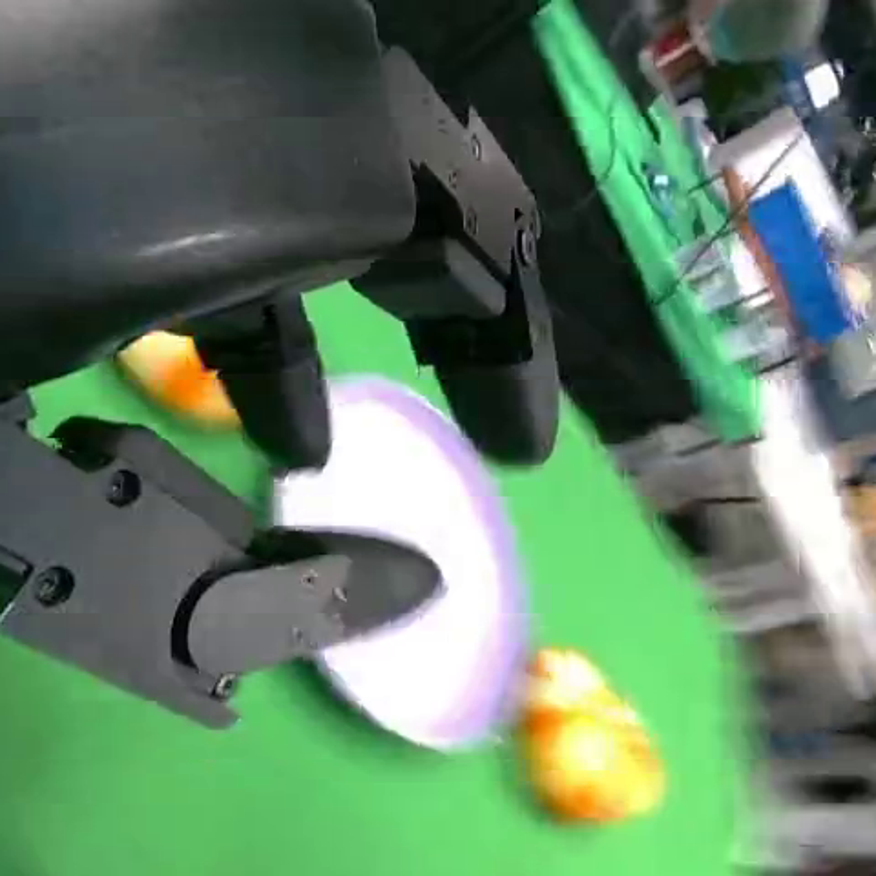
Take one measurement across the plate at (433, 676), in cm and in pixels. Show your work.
Real size ≈ 20.0 cm
Edges: (351, 378), (460, 748)
Size in the image = √((460 - 351)² + (748 - 378)²) = 386 px
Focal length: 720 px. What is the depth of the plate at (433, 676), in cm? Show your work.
Depth = focal length × real size / size in the image = 720 × 20.0 / 386 = 37.3 cm
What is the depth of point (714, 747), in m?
0.683
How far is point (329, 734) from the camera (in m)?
0.318
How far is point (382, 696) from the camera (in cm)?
34.1
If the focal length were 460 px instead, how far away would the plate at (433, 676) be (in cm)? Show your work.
Depth = focal length × real size / size in the image = 460 × 20.0 / 386 = 23.8 cm
